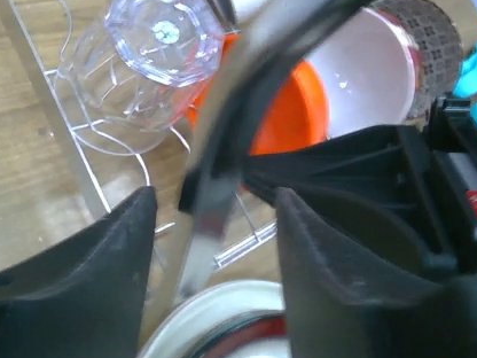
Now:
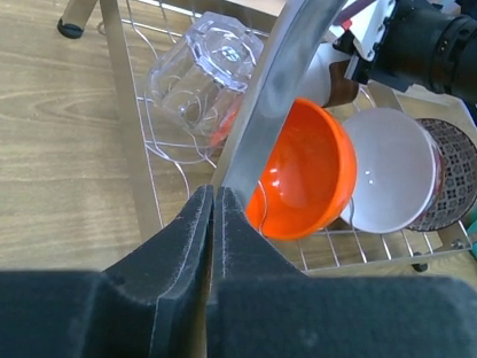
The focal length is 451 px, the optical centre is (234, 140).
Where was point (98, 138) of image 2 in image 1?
out of view
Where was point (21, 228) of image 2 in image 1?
out of view
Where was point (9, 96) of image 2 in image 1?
out of view
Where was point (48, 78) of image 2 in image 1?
out of view
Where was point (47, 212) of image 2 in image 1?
out of view
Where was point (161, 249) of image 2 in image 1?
on the gripper
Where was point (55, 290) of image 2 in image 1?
on the gripper
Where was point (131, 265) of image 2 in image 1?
on the gripper
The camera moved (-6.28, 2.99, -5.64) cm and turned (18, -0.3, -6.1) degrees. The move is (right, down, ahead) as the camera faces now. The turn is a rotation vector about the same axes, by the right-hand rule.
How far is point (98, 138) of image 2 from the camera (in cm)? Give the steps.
Same point in image 1: out of view, so can't triangulate
Depth ~ 37.7 cm
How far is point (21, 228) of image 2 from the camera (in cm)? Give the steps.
Same point in image 1: out of view, so can't triangulate
Depth ~ 30.5 cm
